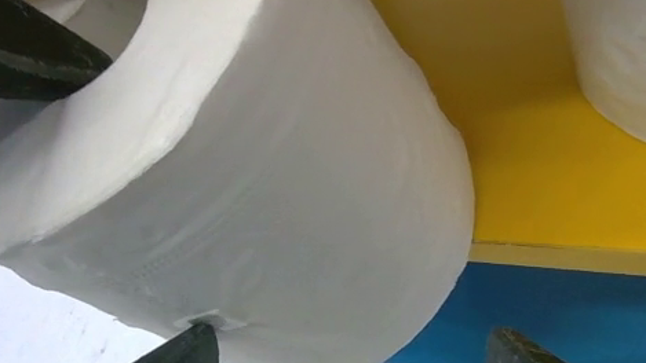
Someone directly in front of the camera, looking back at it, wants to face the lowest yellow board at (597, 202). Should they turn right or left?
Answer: Left
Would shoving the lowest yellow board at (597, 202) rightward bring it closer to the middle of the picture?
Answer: No
